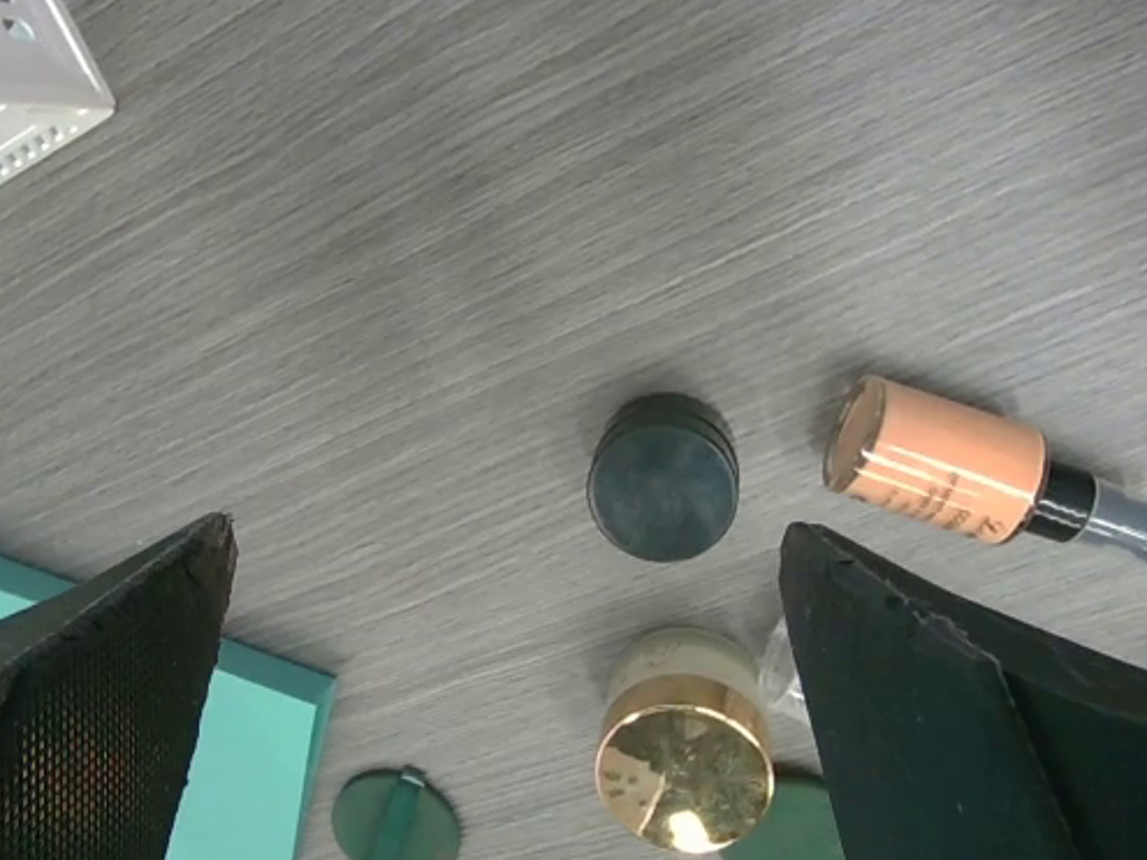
**Question:** Do you know how wide the jar is, in inches?
**Answer:** about 1.7 in

**Question:** What distance separates the jar from the camera, in inches?
**Answer:** about 10.6 in

